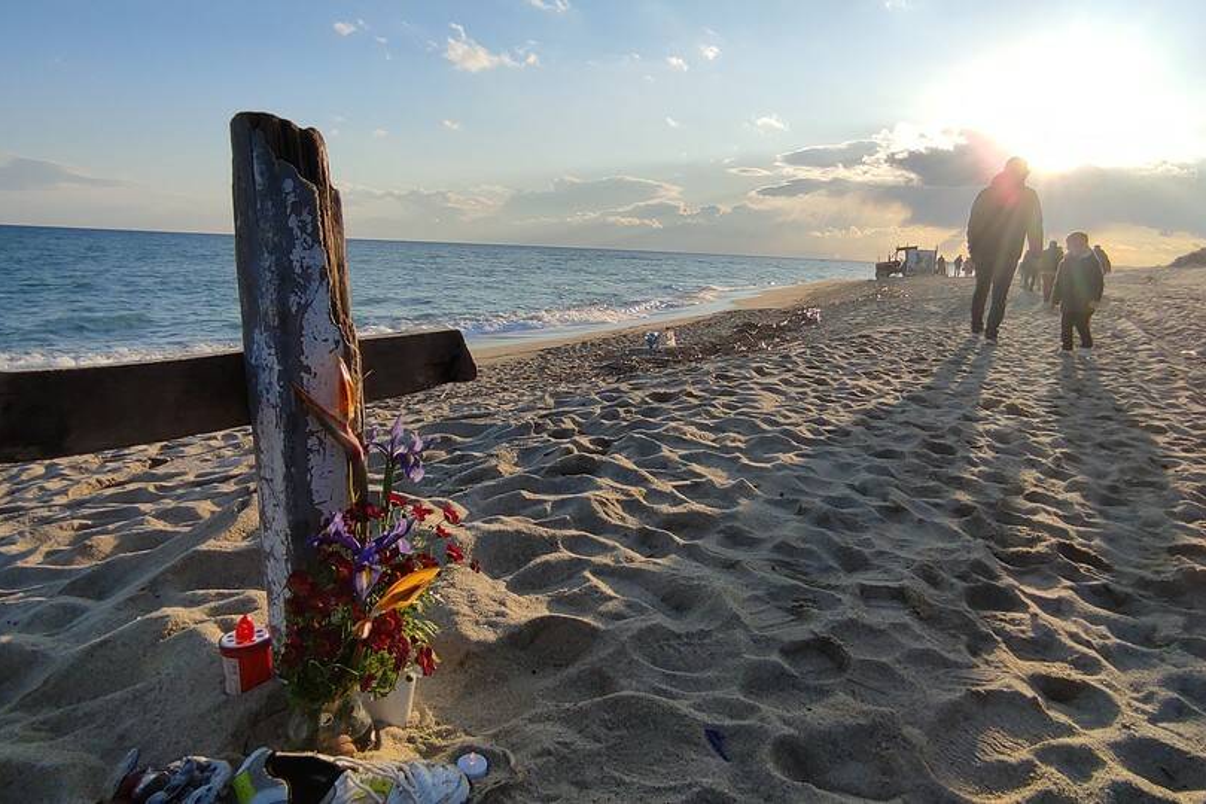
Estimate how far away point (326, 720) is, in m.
1.89
